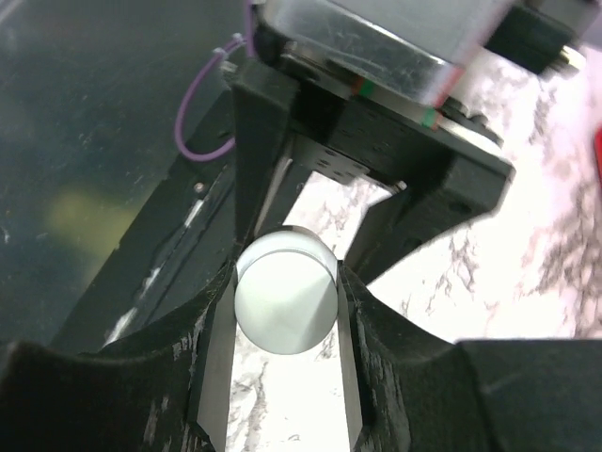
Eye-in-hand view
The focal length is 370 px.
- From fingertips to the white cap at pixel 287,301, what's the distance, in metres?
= 0.014
